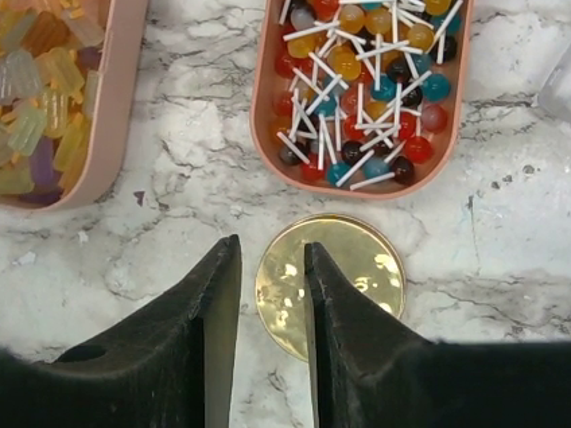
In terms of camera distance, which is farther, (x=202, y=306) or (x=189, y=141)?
(x=189, y=141)

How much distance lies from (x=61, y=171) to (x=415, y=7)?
8.48 inches

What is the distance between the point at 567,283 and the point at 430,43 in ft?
0.48

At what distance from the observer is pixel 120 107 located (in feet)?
1.00

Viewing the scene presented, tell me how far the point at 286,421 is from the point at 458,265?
13.5 centimetres

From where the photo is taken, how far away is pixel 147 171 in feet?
1.06

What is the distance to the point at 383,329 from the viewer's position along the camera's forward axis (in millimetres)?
86

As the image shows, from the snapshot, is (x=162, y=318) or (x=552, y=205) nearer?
(x=162, y=318)

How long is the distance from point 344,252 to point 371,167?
0.05m

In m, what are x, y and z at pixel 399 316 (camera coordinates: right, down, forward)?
(0.061, 0.055, 0.287)

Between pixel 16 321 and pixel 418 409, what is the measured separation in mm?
364

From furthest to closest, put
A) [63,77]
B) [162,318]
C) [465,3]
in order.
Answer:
[63,77] > [465,3] > [162,318]

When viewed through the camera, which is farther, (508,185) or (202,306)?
(508,185)

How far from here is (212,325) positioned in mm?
105

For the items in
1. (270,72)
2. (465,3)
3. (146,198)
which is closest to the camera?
(465,3)

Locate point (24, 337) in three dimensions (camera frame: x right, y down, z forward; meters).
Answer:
(-0.168, 0.079, 0.345)

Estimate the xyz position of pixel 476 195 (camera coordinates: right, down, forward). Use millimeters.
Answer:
(105, -10, 288)

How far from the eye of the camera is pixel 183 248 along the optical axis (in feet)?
1.05

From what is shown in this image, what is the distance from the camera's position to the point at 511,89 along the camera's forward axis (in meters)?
0.28

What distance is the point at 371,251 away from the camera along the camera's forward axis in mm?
290

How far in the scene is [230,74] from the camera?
0.31 meters

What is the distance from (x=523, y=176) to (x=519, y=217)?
0.02 metres

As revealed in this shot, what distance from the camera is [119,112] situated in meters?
0.30
